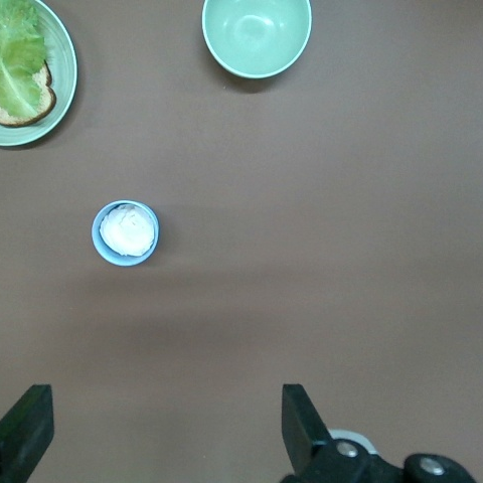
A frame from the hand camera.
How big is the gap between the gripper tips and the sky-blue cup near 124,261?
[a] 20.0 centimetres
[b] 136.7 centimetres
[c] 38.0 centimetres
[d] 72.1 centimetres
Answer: [c]
